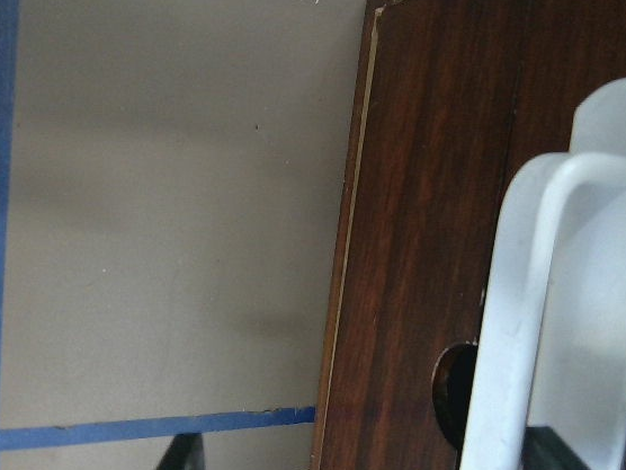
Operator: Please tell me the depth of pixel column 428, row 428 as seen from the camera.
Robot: 208 mm
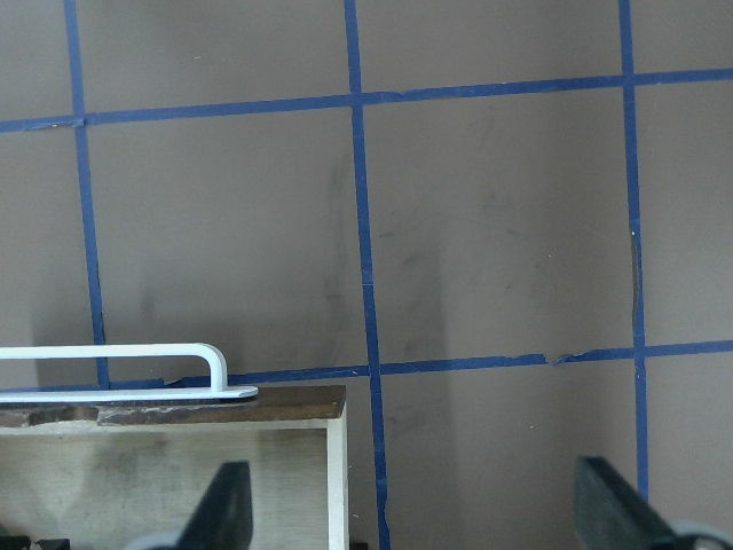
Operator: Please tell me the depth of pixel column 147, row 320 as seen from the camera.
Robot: 475 mm
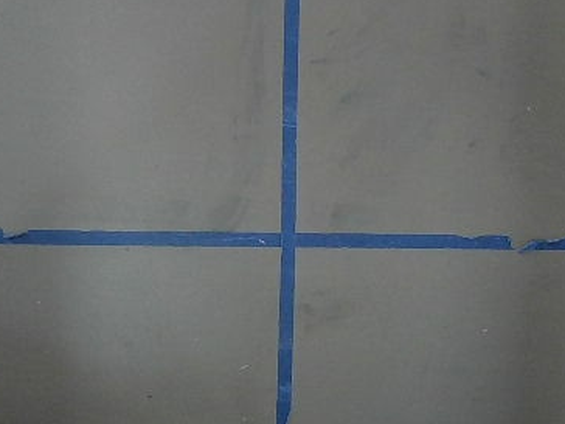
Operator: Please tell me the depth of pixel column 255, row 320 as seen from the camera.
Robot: 493 mm
